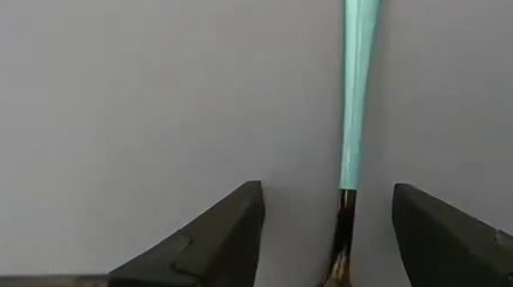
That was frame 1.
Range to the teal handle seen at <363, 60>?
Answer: About 10.2 cm.
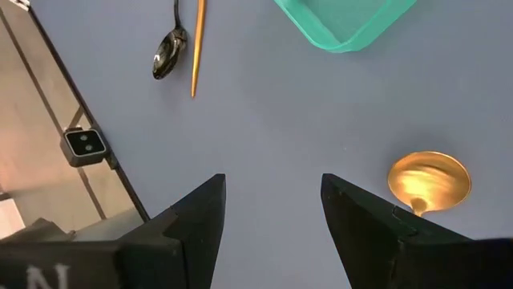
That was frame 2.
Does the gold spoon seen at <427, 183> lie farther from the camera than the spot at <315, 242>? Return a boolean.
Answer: false
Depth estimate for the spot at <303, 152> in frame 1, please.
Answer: 10.4 cm, roughly.
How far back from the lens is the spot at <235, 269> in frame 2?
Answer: Its depth is about 30.1 cm.
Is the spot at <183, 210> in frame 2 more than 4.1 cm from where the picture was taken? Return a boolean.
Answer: true
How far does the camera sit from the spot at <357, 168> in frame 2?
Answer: Roughly 21.8 cm.
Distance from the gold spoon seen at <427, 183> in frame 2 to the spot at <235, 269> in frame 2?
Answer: 22.1 cm or so.
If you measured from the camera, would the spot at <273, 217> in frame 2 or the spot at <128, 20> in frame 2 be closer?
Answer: The spot at <273, 217> in frame 2 is nearer the lens.
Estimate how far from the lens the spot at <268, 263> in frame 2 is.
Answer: Its depth is about 27.6 cm.
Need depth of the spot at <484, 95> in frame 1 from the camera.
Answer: 10.5 cm, roughly.
